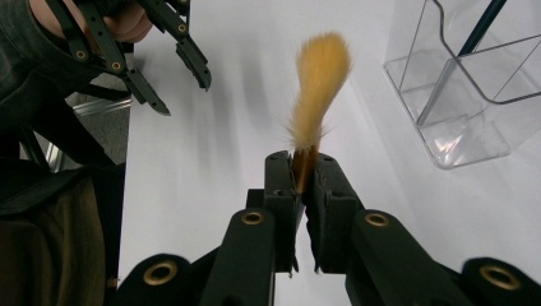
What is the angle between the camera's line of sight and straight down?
Approximately 29°.

